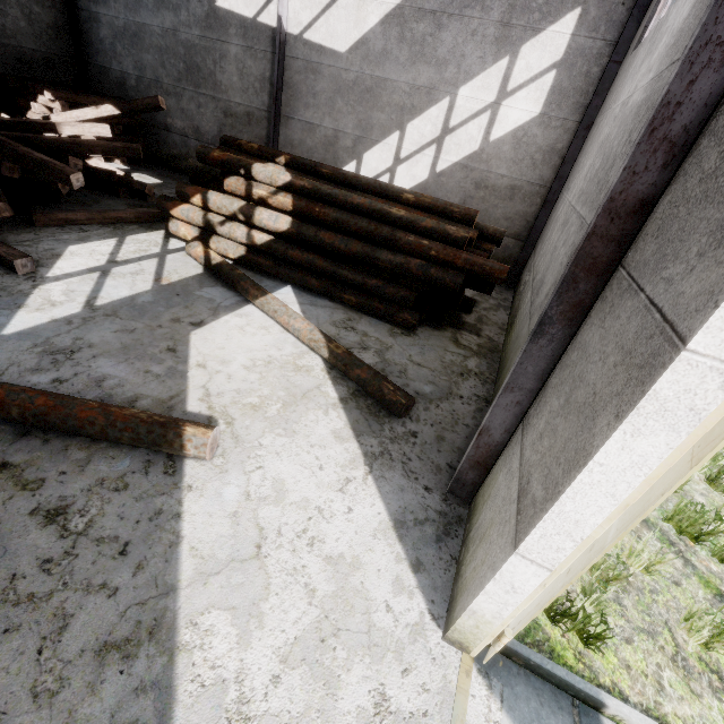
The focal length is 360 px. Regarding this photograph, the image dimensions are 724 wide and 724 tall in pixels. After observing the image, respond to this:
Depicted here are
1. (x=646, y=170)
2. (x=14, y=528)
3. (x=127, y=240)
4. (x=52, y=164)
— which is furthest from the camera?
(x=127, y=240)

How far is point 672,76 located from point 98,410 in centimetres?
453

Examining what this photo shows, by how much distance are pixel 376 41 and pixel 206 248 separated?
22.4 feet

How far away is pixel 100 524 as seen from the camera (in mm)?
2736

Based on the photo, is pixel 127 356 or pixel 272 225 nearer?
pixel 127 356

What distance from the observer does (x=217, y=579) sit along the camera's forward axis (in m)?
2.60

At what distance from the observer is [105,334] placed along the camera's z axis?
4.59m

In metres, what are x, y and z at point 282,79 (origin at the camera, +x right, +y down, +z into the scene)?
(-2.21, -7.81, 10.02)

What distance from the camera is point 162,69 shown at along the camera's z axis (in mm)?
11297

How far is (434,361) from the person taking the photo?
19.0 feet

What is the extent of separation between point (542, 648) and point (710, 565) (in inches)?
96.8

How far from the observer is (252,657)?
229cm

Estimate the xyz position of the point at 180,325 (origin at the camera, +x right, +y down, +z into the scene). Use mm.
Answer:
(-2563, -519, 5109)

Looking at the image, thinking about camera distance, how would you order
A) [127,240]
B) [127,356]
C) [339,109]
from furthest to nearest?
[339,109] → [127,240] → [127,356]

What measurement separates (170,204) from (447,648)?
26.8ft

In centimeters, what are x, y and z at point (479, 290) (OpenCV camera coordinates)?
(203, -125, 628)

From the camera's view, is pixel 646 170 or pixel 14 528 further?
pixel 14 528

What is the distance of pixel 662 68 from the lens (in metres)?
3.41

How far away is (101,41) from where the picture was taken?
1170 cm

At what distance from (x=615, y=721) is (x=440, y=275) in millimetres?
5285

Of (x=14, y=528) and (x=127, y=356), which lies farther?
(x=127, y=356)

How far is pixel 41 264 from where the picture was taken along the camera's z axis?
18.6ft

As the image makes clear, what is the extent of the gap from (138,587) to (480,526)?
249 cm
